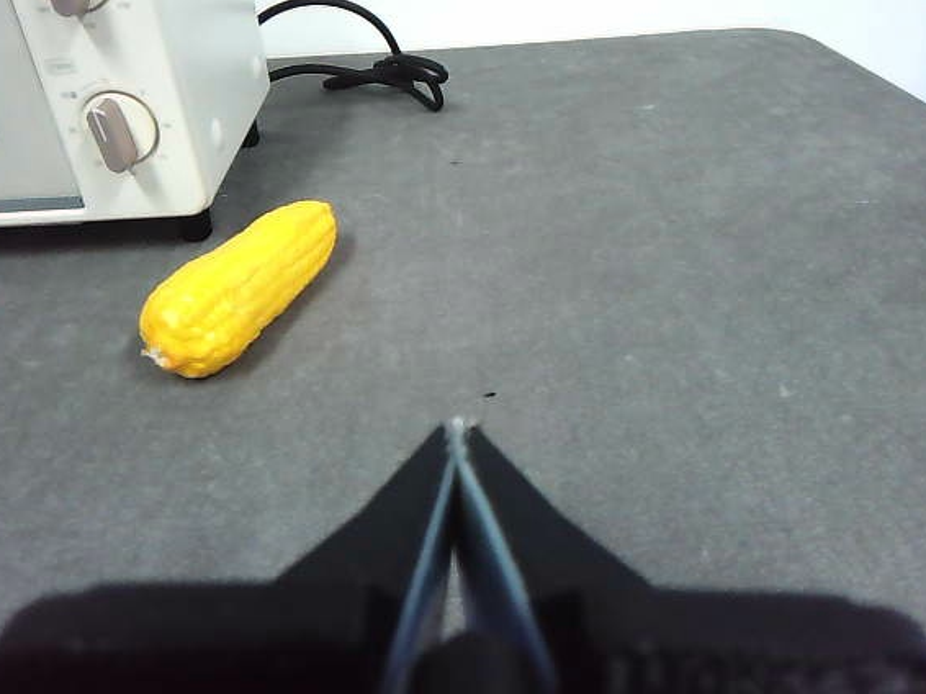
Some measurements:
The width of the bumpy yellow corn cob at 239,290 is 4 centimetres.
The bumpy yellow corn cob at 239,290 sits 33 centimetres from the camera.
